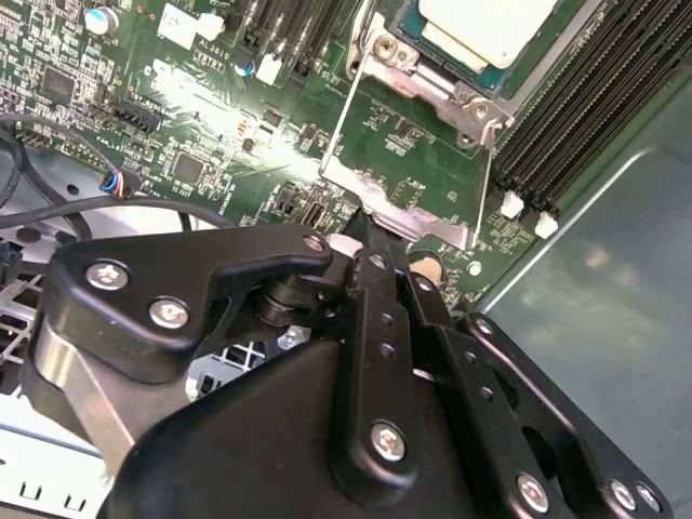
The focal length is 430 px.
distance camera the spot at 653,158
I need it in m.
0.174
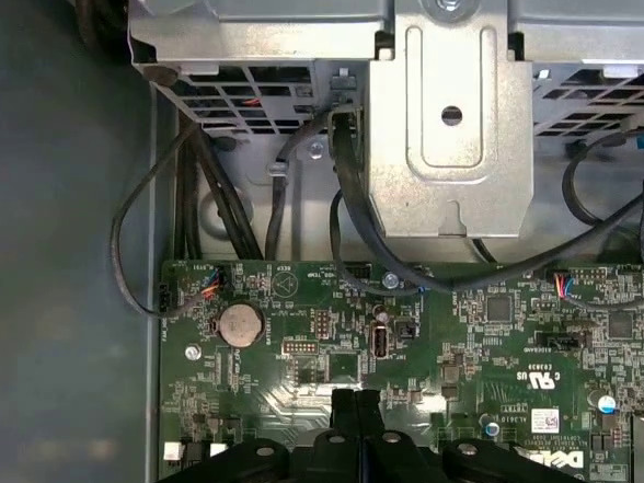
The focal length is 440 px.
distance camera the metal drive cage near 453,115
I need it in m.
0.129
